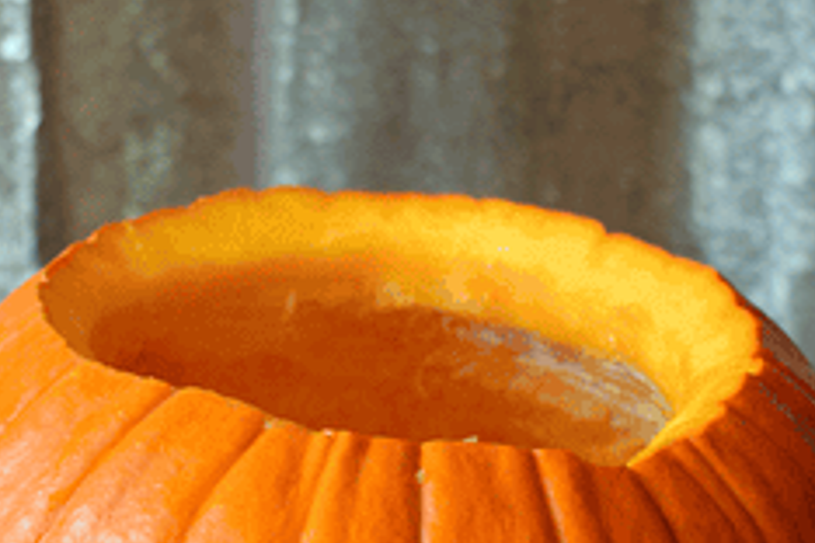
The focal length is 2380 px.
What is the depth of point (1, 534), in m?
0.611
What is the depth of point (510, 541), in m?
0.588
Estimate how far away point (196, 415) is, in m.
0.605
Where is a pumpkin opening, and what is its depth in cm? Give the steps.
Pixel: (412, 318)
Edge pixels: (43, 283), (747, 360)
Apparent size = sqrt((747 - 43)^2 + (360 - 283)^2) = 708 px
Actual size ≈ 21.6 cm
Distance = focal length * actual size / apparent size = 2380 * 21.6 / 708 = 72.6 cm
